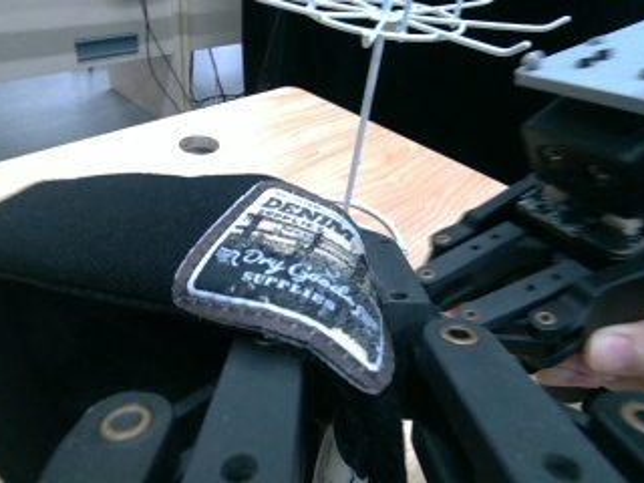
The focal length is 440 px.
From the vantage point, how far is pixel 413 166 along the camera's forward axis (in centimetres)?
55.8

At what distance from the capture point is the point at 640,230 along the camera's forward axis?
0.159m

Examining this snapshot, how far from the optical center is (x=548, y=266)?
17.3 centimetres

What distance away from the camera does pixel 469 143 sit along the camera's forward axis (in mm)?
1163

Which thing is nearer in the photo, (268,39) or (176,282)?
(176,282)

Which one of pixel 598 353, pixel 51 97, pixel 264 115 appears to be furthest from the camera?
pixel 51 97

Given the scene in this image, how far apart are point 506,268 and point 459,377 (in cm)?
12.5

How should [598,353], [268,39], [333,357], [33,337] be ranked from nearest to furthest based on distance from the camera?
[333,357], [33,337], [598,353], [268,39]

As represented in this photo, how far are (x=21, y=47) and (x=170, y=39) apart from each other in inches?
18.27

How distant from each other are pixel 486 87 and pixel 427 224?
0.766m

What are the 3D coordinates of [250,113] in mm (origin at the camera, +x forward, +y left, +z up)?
(606, 101, 179)

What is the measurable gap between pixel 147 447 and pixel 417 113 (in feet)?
4.207

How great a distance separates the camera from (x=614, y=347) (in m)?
0.149

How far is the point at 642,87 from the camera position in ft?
0.460

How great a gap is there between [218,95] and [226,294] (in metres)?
1.788

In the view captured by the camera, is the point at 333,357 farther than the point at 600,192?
No

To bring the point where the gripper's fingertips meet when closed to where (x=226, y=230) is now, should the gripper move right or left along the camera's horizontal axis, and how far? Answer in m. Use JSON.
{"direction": "left", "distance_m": 0.020}

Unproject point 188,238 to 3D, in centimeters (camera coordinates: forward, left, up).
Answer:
(7.7, 2.4, 0.1)

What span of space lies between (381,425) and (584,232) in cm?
12.8

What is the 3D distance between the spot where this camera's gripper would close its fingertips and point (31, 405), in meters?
0.094

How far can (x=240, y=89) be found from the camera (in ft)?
5.569

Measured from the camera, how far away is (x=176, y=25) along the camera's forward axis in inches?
57.25

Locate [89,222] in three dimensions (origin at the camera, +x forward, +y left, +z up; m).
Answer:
(0.079, 0.044, 0.004)

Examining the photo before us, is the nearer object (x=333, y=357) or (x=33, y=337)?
(x=333, y=357)

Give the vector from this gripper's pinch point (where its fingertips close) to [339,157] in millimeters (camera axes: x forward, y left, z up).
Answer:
(433, -18, 106)

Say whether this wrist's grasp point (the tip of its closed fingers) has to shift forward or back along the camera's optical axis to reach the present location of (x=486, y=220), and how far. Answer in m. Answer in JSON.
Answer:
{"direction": "forward", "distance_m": 0.078}

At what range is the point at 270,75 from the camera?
1.475 m
